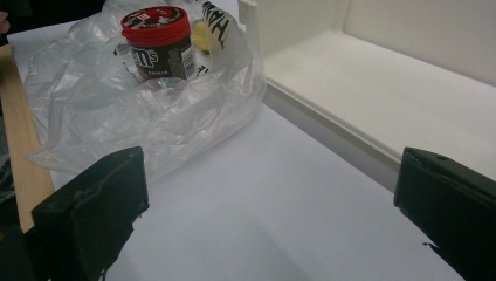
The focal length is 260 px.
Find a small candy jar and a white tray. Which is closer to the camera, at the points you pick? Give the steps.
Small candy jar: pixel (159, 43), depth ≈ 23.7 cm
White tray: pixel (376, 76), depth ≈ 29.1 cm
Comparison: 23.7 < 29.1
Answer: small candy jar
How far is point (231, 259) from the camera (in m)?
0.156
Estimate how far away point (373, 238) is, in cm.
16.4
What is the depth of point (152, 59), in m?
0.246
